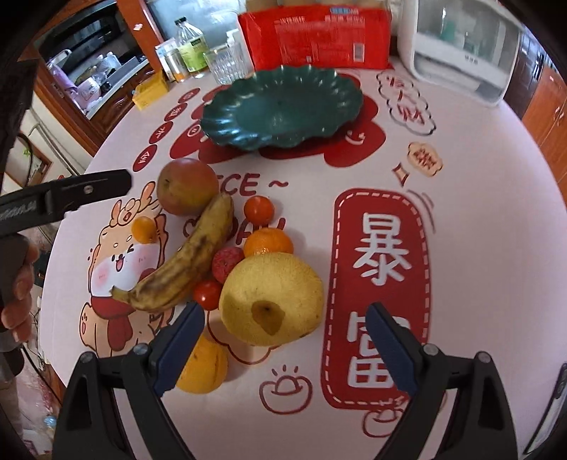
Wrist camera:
Operator: Please report the distance between the lens and the yellow pear at pixel (x=271, y=299). A rough figure will do. Write numbers in words.
Robot: One hundred twenty-four millimetres
Operator: How far is the yellow pear at pixel (x=271, y=299) from the green plate at pixel (x=283, y=108)? A rough figure will do. Write numbers in words.
Robot: Two hundred seventy-two millimetres
Operator: Is the gap between the camera and the green plate at pixel (x=283, y=108) smaller than 640 millimetres? Write 1 for yes and 0 for no.
Robot: 1
Operator: From this vantage point, how far off is the spot at (x=168, y=249)? A rough figure will do. Write numbers in words.
Robot: Two hundred twenty millimetres
Operator: What's the range from the camera to the spot at (x=303, y=230)? A rough figure will do. Write numbers in words.
Robot: Two hundred one millimetres
Operator: Does the spot at (x=436, y=262) fall at a range of less than 300 millimetres from the camera? Write 1 for yes and 0 for no.
Robot: 1
Operator: Which is closest to the camera between the spot at (x=174, y=177) and the spot at (x=309, y=407)?
Robot: The spot at (x=309, y=407)
